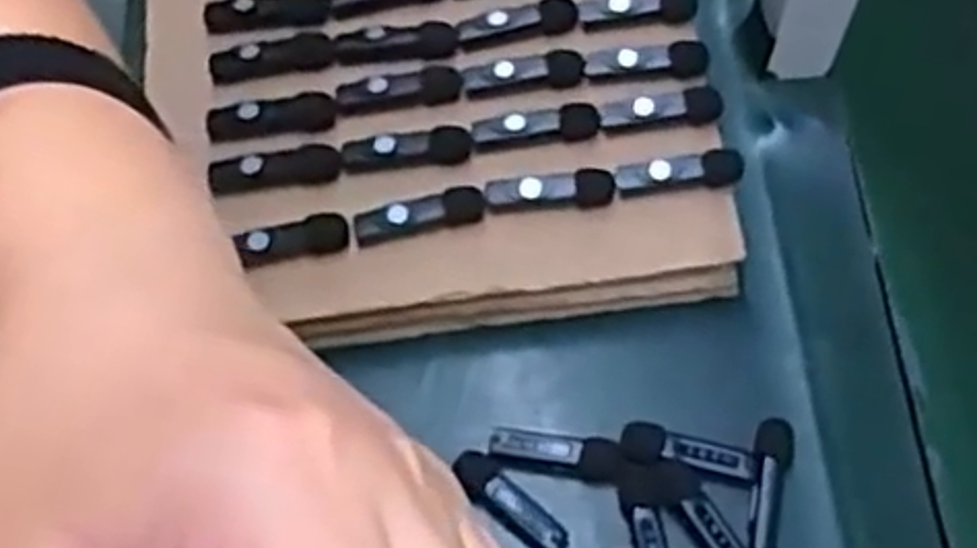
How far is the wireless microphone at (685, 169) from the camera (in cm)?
62.9
